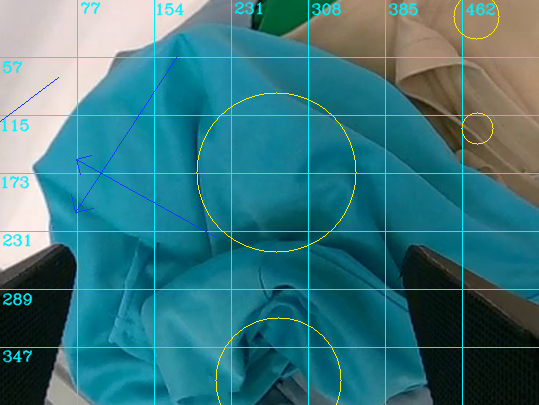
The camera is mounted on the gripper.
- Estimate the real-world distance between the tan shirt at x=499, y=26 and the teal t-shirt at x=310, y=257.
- 16.8 cm
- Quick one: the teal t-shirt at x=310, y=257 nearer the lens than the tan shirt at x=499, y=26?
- yes
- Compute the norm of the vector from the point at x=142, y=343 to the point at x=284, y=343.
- 10.0 cm
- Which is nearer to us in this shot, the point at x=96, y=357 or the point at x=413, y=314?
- the point at x=413, y=314
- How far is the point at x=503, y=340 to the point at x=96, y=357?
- 29.9 cm
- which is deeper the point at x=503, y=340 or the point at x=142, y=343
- the point at x=142, y=343
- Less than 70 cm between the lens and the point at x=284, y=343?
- yes
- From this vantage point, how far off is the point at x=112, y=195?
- 31.5 cm
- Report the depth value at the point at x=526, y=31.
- 31.2 cm
